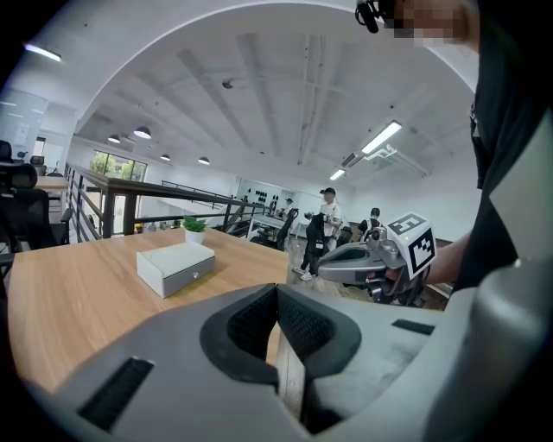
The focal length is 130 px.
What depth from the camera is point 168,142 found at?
451.5 centimetres

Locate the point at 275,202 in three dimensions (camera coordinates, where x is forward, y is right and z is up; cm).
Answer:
(584.7, -4.4, 93.1)

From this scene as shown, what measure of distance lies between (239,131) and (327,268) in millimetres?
5199

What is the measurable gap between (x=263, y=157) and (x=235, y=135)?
164.6cm

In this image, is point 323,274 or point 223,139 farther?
point 223,139

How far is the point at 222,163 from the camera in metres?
5.331

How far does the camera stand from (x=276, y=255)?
36.10 inches

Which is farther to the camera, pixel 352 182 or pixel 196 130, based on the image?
pixel 352 182

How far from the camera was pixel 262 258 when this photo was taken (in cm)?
79.8

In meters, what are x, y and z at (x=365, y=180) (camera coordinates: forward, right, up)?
(4.590, 3.666, 1.727)

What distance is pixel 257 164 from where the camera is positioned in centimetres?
553.0

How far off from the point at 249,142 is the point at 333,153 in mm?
3244

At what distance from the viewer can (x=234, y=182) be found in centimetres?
546.2

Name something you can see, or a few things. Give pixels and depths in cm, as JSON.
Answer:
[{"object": "box", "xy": [176, 267], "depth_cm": 33.1}]

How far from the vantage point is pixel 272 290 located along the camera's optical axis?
0.102 metres

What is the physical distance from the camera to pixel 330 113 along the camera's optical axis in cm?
234.7

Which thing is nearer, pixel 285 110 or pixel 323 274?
pixel 323 274

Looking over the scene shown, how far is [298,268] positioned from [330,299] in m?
2.688
